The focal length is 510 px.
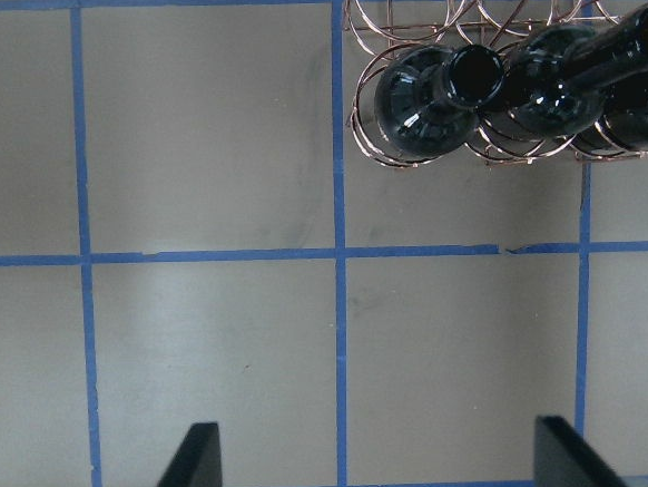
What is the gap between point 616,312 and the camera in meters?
0.500

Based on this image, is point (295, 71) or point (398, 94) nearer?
point (398, 94)

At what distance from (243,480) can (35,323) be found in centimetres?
25.6

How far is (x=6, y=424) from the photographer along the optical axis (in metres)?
0.517

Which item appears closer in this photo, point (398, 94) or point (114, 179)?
point (398, 94)

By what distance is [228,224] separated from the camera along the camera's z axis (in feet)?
1.629

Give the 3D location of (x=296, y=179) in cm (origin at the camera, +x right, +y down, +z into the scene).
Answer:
(-2.6, -6.1, 49.2)

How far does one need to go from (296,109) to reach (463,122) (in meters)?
0.210

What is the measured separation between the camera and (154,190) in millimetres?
494

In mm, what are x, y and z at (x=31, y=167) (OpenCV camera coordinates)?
(-277, -72, 493)

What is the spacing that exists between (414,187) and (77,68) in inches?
13.23

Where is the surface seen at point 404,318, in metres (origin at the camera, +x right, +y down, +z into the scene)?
(0.079, 0.073, 0.503)

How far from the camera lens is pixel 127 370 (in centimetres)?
51.1

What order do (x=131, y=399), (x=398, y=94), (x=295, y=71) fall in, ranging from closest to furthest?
(x=398, y=94) → (x=295, y=71) → (x=131, y=399)

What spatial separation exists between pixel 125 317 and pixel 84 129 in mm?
182

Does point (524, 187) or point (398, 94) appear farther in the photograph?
point (524, 187)

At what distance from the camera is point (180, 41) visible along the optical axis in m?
0.481

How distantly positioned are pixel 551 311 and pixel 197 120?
38.9 cm

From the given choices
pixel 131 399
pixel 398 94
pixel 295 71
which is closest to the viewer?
pixel 398 94

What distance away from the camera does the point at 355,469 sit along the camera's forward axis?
51.8cm

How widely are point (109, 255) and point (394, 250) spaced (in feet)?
0.900

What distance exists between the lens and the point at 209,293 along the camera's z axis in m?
0.503

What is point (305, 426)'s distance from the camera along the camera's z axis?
1.687 ft
